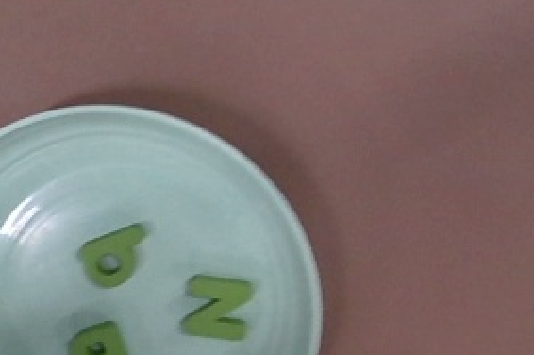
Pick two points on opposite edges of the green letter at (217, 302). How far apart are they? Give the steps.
Physical span ≈ 3.0 cm
Edges: (213, 336), (221, 278)
Apparent span = √((221 − 213)² + (336 − 278)²) = 59 px
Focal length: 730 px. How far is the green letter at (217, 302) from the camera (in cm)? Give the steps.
Depth = focal length × physical span ÷ apparent span = 730 × 3.0 ÷ 59 = 37.1 cm
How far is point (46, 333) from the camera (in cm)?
36.4
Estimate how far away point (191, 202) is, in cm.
35.4
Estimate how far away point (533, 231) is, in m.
0.369
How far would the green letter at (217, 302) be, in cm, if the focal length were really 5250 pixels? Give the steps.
Depth = focal length × physical span ÷ apparent span = 5250 × 3.0 ÷ 59 = 266.9 cm
